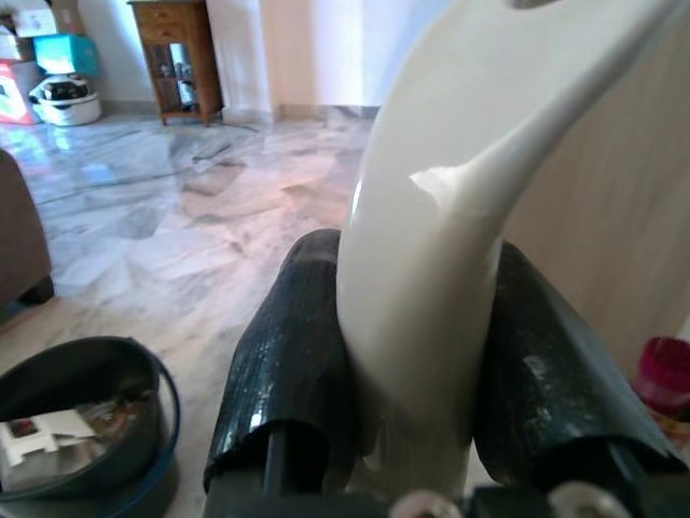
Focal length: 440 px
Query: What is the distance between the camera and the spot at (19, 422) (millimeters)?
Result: ~696 mm
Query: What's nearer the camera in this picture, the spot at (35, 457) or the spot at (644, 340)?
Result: the spot at (35, 457)
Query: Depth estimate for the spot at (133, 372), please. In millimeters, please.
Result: ~783 mm
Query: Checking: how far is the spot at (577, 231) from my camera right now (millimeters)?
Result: ~787 mm
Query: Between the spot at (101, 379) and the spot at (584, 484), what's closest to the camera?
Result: the spot at (584, 484)
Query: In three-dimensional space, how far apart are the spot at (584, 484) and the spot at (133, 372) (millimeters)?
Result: ~850 mm
